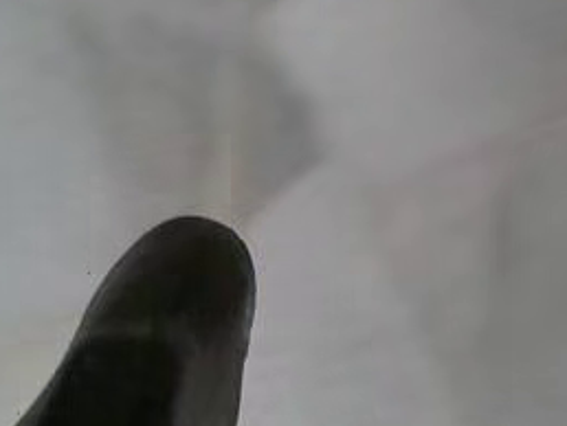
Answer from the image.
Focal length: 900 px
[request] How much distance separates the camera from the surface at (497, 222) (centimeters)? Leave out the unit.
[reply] 66.3
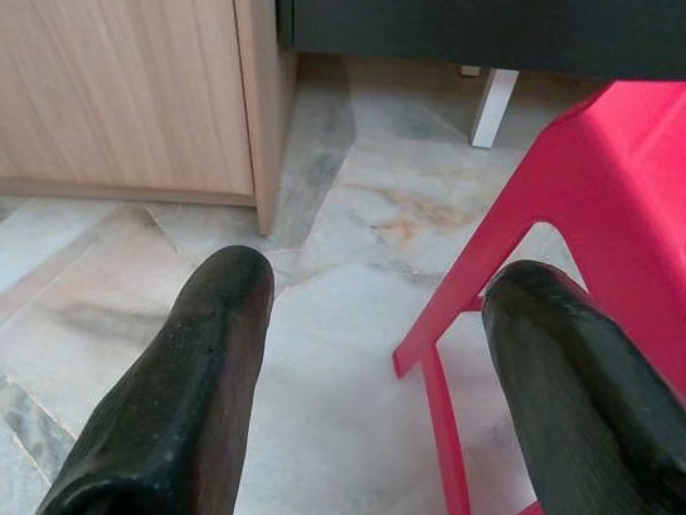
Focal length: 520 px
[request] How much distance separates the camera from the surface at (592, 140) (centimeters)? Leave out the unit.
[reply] 29.6
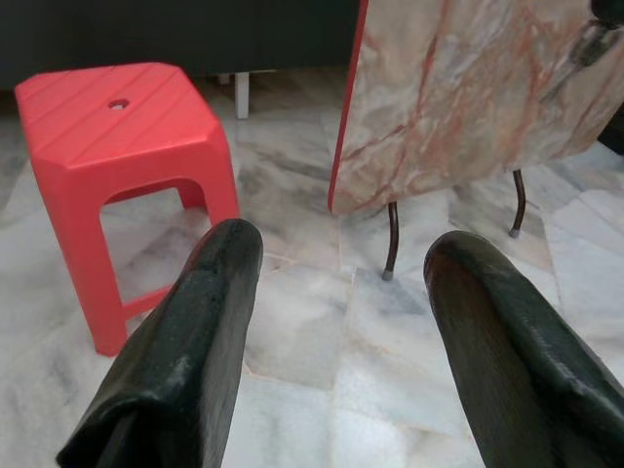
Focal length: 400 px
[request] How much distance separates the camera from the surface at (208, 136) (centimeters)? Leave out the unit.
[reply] 60.1
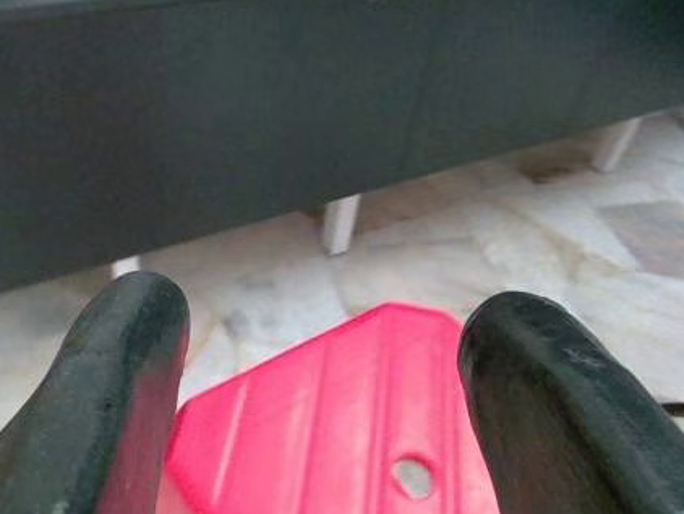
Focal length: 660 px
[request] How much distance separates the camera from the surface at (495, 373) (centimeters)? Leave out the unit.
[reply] 9.3
